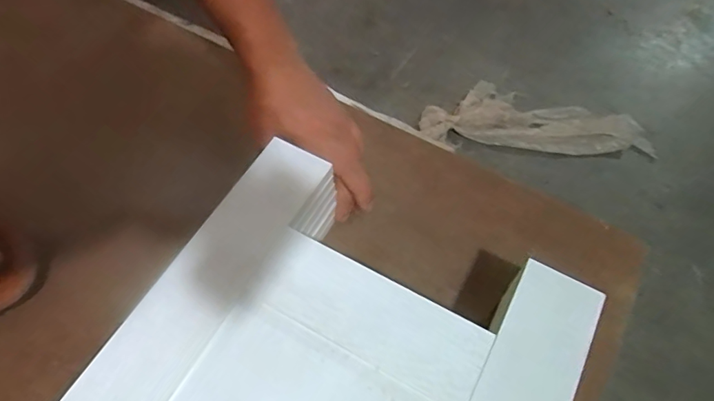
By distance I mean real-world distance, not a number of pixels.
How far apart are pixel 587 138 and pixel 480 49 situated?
8.78 inches

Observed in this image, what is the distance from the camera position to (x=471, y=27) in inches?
31.51

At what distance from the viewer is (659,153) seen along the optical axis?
675 millimetres

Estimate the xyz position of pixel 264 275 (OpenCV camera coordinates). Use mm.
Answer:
(-70, 57, 367)

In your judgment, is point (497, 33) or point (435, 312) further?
point (497, 33)

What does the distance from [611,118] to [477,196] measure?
0.321 metres

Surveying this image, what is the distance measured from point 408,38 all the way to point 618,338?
1.782 feet

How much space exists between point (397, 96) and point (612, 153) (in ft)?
1.029

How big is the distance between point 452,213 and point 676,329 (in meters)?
0.316

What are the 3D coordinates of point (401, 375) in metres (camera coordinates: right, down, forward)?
(0.031, 0.120, 0.336)

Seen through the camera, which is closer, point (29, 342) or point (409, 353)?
point (409, 353)

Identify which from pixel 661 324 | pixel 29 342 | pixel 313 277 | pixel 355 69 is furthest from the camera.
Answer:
pixel 355 69

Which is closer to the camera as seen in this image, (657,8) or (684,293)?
(684,293)

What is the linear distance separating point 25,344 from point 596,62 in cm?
82.9

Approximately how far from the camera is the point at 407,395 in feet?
1.084

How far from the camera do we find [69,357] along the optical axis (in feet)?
1.405

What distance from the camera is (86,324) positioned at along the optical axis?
1.450ft

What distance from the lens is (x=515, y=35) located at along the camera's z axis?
2.607 ft

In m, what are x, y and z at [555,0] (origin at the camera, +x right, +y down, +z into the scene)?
(0.340, -0.342, 0.834)

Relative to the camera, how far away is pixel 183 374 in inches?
13.31

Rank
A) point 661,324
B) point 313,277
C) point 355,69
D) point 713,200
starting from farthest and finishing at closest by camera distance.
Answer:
point 355,69 → point 713,200 → point 661,324 → point 313,277

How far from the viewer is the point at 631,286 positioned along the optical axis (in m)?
0.456

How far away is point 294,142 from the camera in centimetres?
43.0
